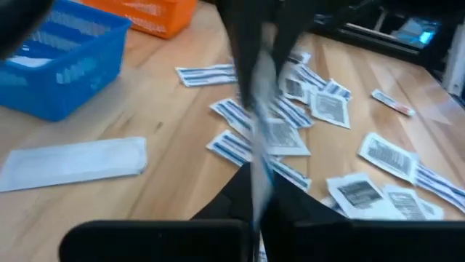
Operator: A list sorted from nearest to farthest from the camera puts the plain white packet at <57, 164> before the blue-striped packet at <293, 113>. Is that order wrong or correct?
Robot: correct
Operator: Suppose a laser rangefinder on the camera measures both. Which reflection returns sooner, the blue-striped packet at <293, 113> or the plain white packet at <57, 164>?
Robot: the plain white packet
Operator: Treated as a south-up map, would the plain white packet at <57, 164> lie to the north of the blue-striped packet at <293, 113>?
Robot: yes
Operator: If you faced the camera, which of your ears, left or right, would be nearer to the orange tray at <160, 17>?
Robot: right
